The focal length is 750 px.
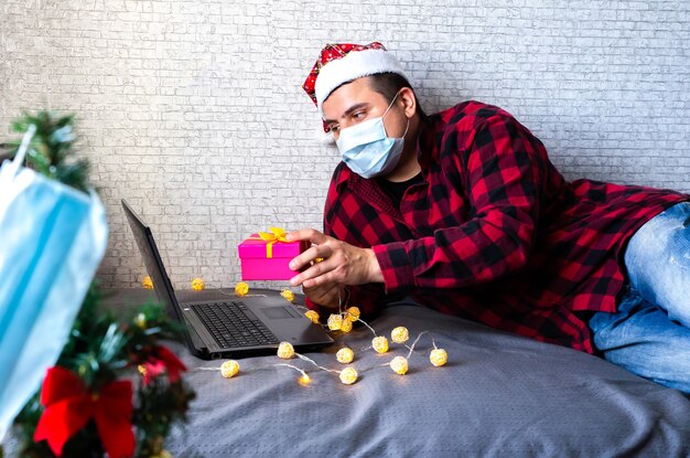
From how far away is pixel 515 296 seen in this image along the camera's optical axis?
5.31ft

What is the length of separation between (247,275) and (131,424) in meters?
0.94

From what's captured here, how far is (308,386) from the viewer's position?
4.06 feet

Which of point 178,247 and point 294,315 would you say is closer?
point 294,315

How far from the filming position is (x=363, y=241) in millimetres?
1765

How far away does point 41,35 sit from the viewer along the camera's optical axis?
5.71ft

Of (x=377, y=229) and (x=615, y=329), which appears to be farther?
(x=377, y=229)

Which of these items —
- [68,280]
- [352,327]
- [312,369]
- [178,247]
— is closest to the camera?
[68,280]

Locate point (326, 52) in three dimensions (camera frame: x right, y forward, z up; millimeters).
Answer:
(-41, 1704, 400)

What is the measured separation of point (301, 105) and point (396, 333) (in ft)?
2.23

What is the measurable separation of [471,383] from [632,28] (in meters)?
1.10

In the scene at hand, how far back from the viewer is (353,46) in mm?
1701

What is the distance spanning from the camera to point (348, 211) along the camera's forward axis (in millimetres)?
1757

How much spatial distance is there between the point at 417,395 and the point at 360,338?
1.11 feet

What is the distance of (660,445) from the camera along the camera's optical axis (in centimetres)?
113

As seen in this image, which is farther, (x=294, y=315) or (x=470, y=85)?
(x=470, y=85)

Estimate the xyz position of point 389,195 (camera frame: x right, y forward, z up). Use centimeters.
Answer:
(10, 176, 8)

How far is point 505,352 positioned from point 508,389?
0.21m

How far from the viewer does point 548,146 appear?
193cm

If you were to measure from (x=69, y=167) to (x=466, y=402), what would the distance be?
0.85m

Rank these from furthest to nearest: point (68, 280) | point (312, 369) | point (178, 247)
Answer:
point (178, 247) > point (312, 369) > point (68, 280)

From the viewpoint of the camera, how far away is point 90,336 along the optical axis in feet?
1.64

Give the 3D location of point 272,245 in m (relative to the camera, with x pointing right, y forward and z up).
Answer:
(-0.14, 1.42, -0.03)
